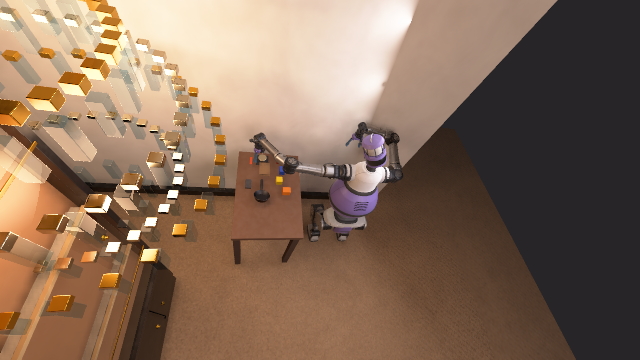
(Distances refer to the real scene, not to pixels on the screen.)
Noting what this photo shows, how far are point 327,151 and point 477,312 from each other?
242.7 cm

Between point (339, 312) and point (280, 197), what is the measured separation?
4.238 feet

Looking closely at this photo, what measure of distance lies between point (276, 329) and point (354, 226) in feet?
3.66

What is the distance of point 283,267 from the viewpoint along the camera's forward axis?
239.8 centimetres

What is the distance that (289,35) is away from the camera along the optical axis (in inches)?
52.46

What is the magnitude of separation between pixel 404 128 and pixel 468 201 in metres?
2.21

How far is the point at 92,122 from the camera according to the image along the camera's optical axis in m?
1.69

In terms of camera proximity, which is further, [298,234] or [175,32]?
[298,234]

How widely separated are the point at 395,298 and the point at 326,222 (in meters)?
1.19

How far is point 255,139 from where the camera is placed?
68.27 inches

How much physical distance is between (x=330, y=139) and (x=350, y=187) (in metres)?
0.49

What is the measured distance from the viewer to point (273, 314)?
2.16 m

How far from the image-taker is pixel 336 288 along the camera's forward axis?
2422 millimetres

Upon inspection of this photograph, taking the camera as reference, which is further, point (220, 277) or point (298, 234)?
point (220, 277)

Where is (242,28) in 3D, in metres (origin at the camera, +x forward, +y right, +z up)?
(1.279, -0.407, 0.795)

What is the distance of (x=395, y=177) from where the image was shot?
1885 mm

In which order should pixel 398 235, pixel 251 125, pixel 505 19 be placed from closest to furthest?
1. pixel 505 19
2. pixel 251 125
3. pixel 398 235

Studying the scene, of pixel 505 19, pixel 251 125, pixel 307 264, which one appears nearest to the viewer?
pixel 505 19

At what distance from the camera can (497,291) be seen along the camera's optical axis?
9.455 ft

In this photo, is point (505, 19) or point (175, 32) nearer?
point (175, 32)

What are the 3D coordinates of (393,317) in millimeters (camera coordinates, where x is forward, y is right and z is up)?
(2416, 729, -1363)

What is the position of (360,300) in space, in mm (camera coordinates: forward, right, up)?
(2421, 402, -1197)

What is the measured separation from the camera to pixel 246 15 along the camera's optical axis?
1229 millimetres
